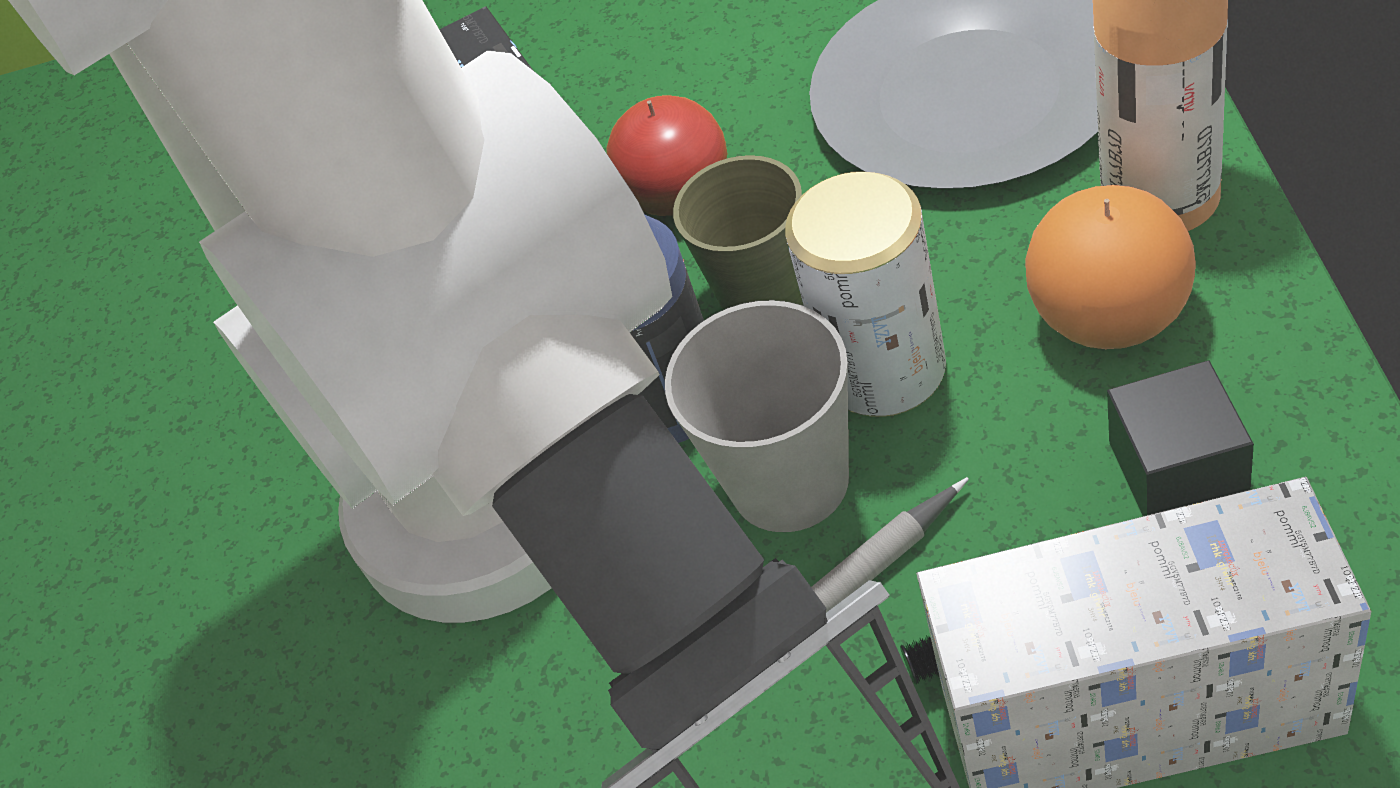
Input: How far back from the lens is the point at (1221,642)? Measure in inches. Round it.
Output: 25 inches
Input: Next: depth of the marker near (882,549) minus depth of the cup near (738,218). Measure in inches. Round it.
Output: -5 inches
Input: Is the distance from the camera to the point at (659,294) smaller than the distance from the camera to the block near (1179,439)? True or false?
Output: true
